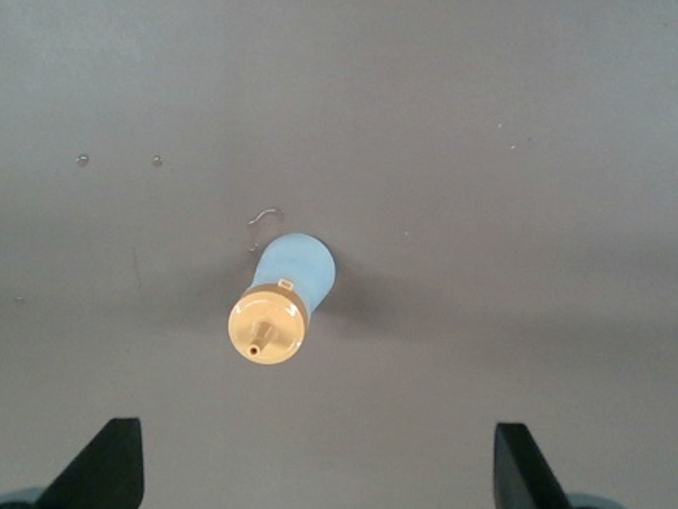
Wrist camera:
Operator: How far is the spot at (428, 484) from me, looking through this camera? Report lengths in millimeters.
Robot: 616 millimeters
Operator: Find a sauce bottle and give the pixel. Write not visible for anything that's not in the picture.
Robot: (279, 304)
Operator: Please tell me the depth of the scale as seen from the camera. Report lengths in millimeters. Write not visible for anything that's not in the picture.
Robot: not visible
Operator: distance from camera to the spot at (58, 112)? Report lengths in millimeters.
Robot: 553 millimeters
